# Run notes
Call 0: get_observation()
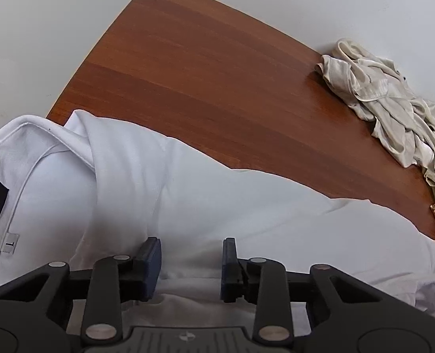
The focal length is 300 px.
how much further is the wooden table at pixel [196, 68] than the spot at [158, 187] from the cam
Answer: roughly 15.2 centimetres
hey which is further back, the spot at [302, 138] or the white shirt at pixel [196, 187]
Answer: the spot at [302, 138]
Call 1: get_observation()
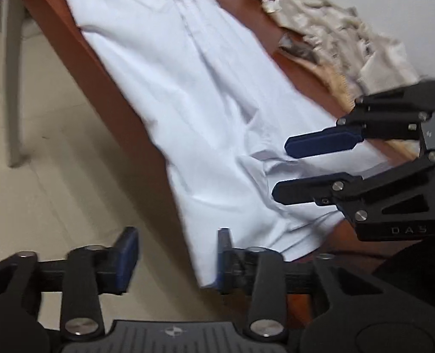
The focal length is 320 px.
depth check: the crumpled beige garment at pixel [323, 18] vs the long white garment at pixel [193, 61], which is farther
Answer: the crumpled beige garment
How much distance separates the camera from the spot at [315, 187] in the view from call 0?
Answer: roughly 29.8 centimetres
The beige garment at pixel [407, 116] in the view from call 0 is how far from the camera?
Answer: roughly 49.7 centimetres
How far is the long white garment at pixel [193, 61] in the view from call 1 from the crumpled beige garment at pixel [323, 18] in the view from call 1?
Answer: roughly 47.2 centimetres
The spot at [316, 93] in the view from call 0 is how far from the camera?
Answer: roughly 43.8 centimetres
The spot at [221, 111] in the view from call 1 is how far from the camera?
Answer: roughly 26.3 centimetres
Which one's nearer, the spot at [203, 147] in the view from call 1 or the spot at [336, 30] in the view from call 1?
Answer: the spot at [203, 147] in the view from call 1
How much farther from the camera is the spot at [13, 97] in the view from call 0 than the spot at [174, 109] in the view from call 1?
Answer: 43.1 centimetres
